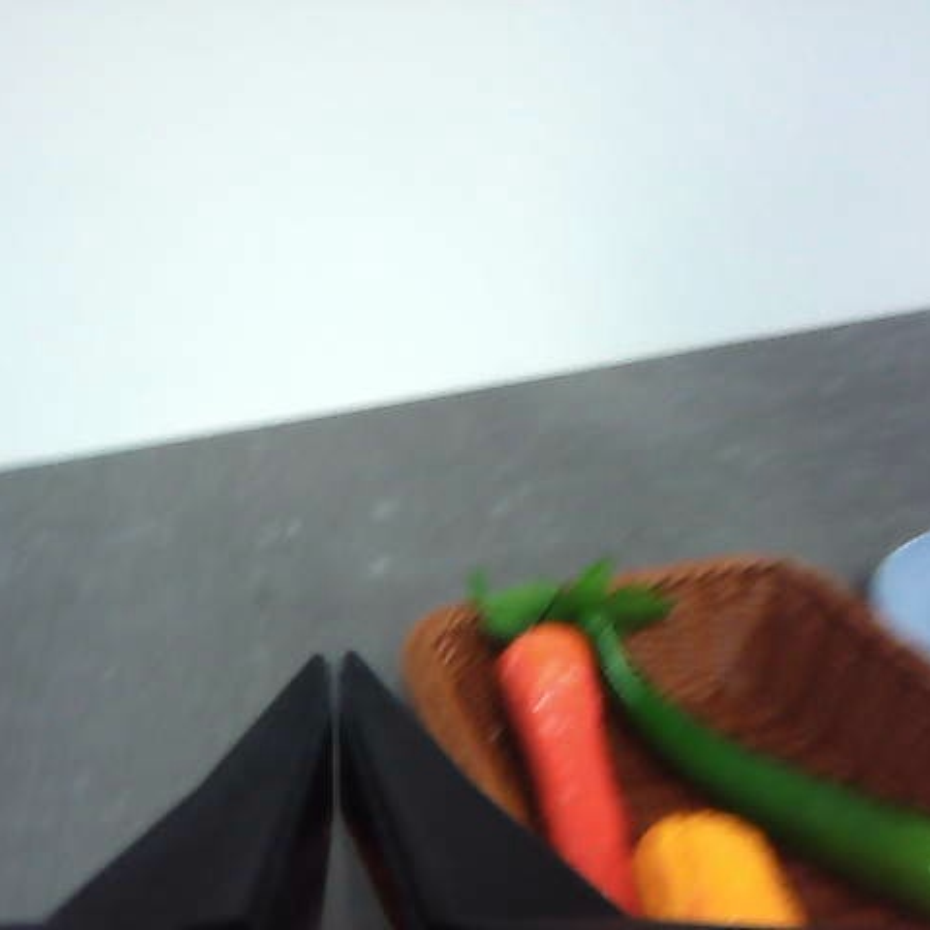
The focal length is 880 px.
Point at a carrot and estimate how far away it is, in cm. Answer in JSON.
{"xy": [547, 673], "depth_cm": 35.6}
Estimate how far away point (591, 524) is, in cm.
58.6
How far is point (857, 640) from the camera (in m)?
0.37
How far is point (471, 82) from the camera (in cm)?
71.4
